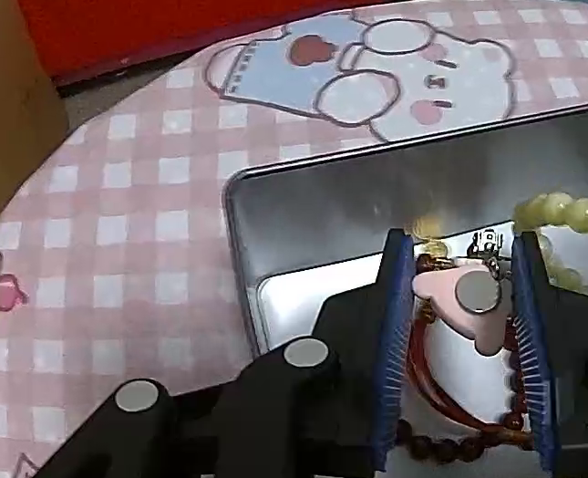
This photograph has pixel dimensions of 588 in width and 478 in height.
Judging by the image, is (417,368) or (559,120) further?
(417,368)

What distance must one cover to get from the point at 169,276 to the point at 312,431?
5.04 inches

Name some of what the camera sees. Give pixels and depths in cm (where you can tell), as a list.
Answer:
- silver metal tin [460,152]: 14.4 cm
- pink heart-shaped charm [459,318]: 12.7 cm
- table [114,166]: 21.9 cm
- dark red bead bracelet [460,445]

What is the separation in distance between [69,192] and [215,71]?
82 mm

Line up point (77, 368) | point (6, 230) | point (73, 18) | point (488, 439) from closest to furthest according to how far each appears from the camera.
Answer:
point (488, 439) → point (77, 368) → point (6, 230) → point (73, 18)

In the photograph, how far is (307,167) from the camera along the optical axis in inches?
5.36

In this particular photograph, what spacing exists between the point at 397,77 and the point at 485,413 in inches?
5.53

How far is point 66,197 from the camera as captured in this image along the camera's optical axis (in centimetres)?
21.4

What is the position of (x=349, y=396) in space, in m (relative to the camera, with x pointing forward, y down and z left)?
(0.083, 0.024, -0.007)

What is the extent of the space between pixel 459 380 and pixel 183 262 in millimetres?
100

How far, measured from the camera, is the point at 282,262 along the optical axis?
0.182m

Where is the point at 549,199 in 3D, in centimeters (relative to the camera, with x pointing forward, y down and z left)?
(13.7, -0.9, -6.6)

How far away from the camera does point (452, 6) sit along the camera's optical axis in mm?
250

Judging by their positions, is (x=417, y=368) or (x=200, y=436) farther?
(x=417, y=368)

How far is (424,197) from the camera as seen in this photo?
0.162m

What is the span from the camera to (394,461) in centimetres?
16.2

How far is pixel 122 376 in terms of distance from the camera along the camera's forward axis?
18.2cm

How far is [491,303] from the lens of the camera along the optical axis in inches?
4.78
